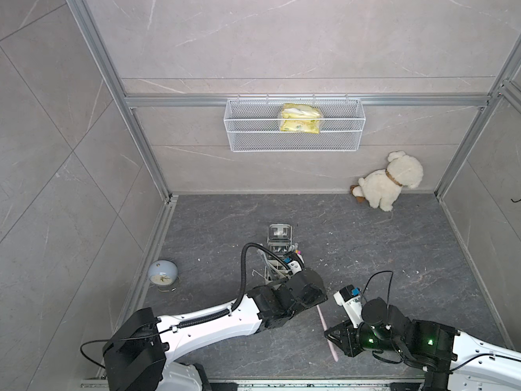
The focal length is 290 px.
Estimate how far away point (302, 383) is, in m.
0.786
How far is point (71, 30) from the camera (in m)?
0.742
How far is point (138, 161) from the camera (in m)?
1.059
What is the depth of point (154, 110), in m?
0.981
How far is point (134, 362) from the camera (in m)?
0.417
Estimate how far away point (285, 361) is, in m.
0.813
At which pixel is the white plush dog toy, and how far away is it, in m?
(381, 188), 1.116 m
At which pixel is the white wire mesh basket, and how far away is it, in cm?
(268, 125), 91.8 cm
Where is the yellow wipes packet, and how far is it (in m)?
(296, 117), 0.895 m
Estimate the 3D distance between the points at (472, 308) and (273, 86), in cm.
94.9
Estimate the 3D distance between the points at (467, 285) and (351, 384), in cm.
52.3
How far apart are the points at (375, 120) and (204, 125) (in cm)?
60.4
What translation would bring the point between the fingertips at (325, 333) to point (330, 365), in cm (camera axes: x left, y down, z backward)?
-2.5, 12.4, -7.9
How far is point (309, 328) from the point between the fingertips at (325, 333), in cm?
15.6
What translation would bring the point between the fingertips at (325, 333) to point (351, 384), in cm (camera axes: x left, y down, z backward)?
-7.8, 16.4, -5.7
